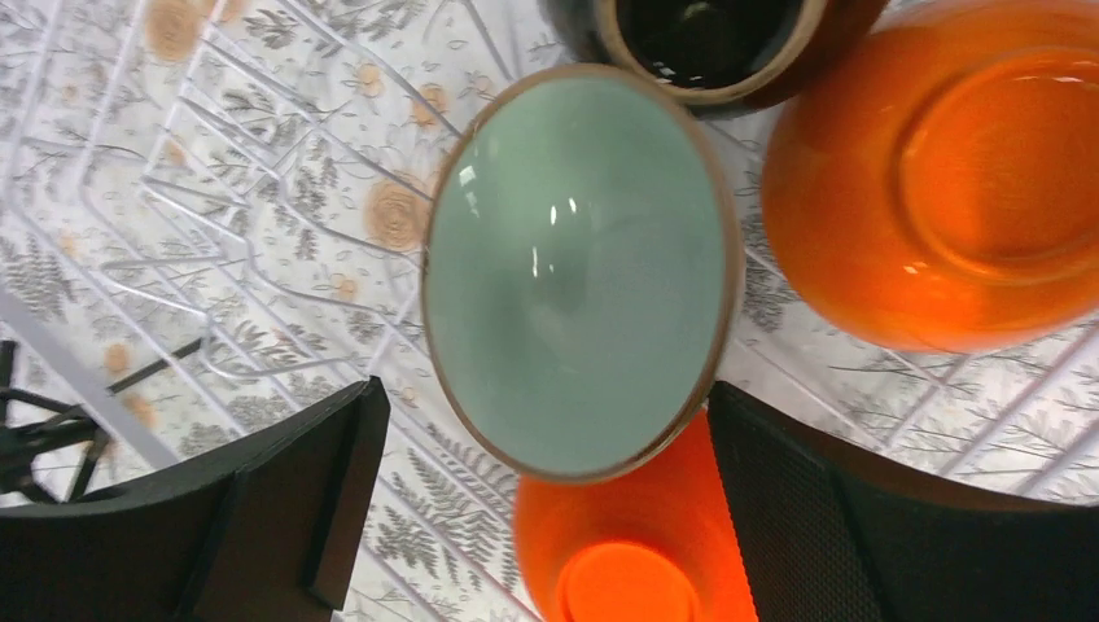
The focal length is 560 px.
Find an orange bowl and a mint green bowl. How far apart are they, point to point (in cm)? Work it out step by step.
Orange bowl: at (932, 180), depth ≈ 14.3 cm
Mint green bowl: at (585, 259), depth ≈ 16.0 cm
Difference in the image plane ≈ 9.1 cm
Depth difference = 16.0 − 14.3 = 1.7 cm
Distance = √(difference in the image plane² + depth difference²) = √(9.1² + 1.7²) = 9.3 cm
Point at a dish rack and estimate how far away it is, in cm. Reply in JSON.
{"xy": [219, 175], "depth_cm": 31.5}
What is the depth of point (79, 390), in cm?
37.4
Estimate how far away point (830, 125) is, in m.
0.17
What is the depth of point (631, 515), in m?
0.18
